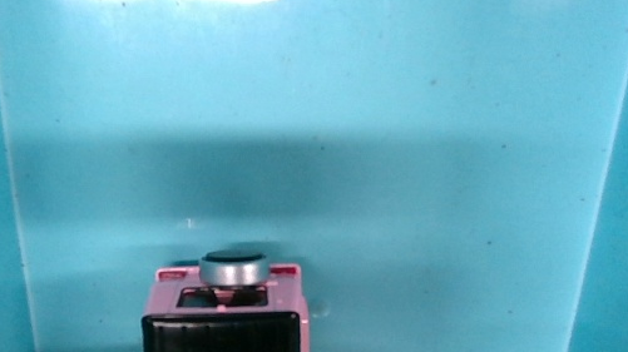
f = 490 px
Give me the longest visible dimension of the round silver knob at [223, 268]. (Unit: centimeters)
Roughly 2.1cm.
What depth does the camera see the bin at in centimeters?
Roughly 16.8cm.
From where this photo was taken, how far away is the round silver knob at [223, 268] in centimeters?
Roughly 14.4cm.
